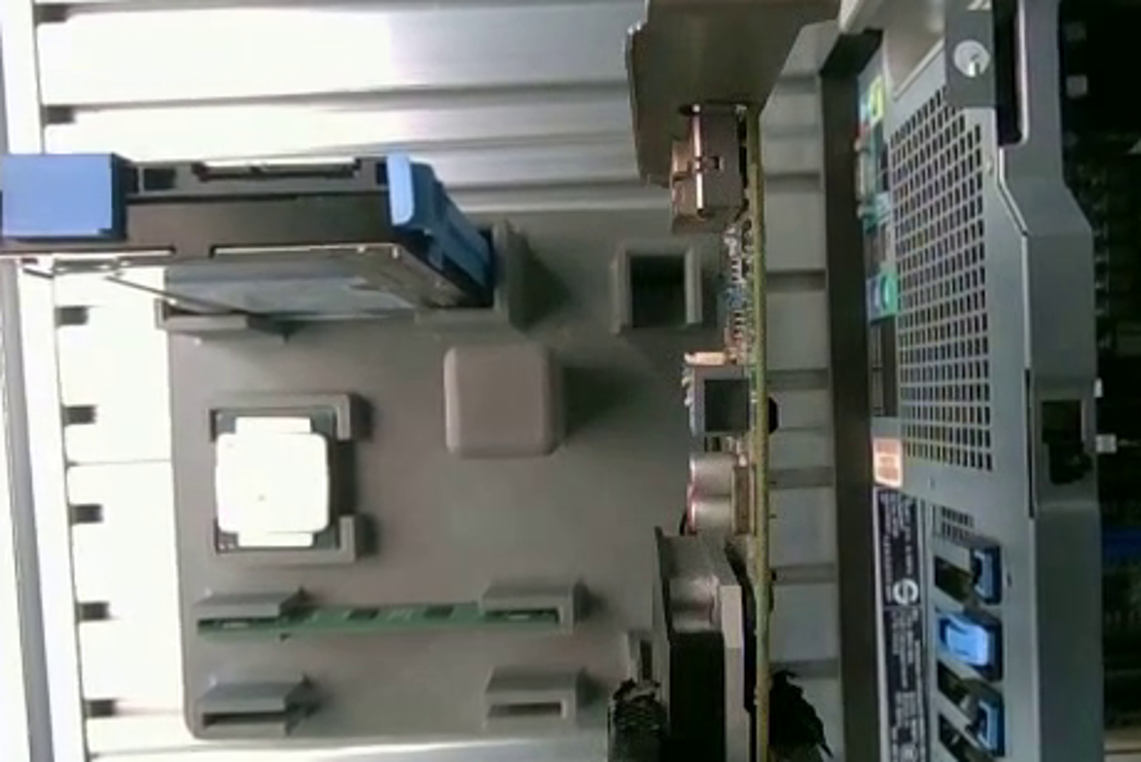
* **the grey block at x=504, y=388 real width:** 3.0 cm
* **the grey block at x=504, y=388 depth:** 25.1 cm
